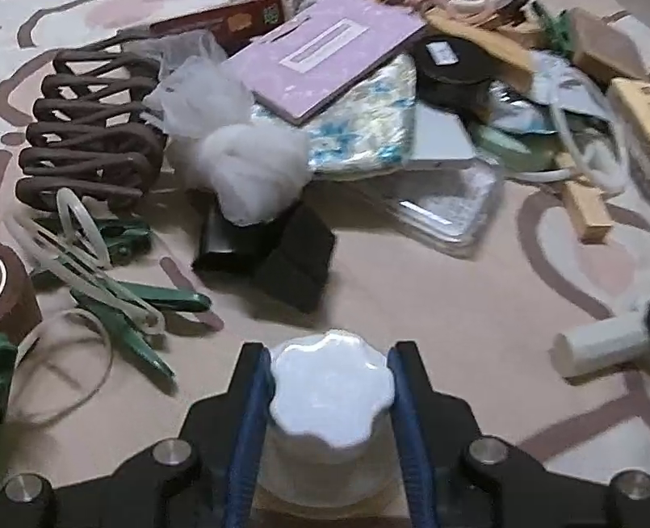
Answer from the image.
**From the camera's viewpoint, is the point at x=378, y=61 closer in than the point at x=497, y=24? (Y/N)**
Y

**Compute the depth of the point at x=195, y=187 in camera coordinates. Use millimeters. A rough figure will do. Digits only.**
193

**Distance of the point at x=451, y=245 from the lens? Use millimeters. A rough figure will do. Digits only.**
212

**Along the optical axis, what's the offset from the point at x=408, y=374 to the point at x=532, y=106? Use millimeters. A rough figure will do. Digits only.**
147

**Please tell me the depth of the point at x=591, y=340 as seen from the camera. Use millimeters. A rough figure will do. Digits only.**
176

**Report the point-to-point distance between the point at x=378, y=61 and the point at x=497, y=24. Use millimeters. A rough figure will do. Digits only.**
148

